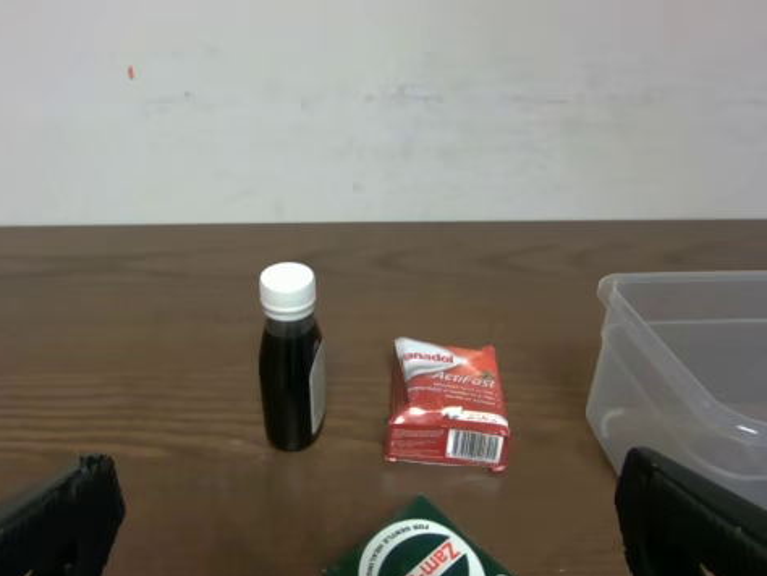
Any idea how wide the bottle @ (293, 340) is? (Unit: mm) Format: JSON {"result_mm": 35}
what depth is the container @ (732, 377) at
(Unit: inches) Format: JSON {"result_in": 13.1}
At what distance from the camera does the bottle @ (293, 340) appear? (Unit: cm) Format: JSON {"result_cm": 28.4}
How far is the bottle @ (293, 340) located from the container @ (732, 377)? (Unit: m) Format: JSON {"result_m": 0.280}
